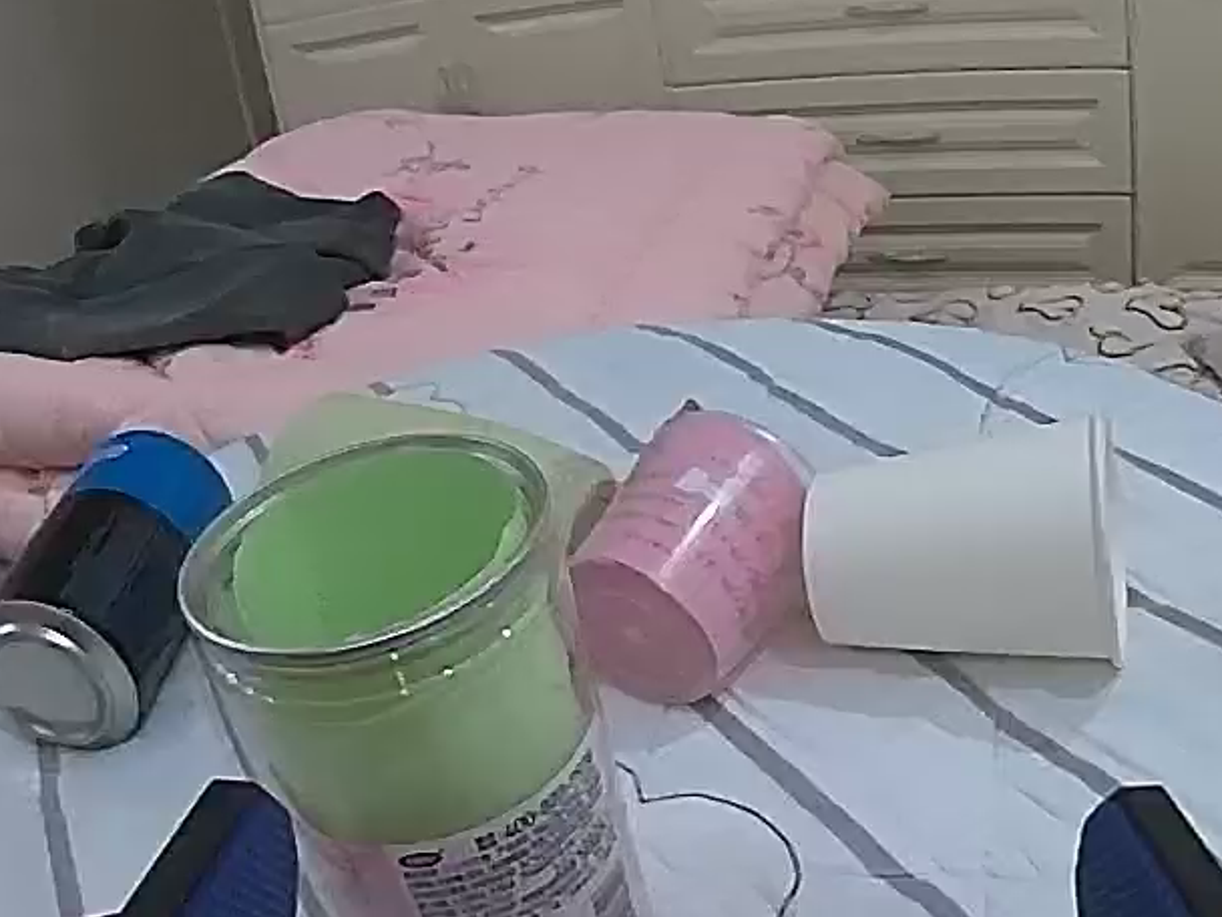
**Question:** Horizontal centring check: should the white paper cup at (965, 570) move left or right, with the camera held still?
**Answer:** left

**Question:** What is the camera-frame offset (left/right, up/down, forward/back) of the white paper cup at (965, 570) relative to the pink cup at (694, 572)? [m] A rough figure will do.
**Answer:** 0.07 m right, then 0.00 m up, then 0.02 m back

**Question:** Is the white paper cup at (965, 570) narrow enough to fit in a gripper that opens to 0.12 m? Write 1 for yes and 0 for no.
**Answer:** 1

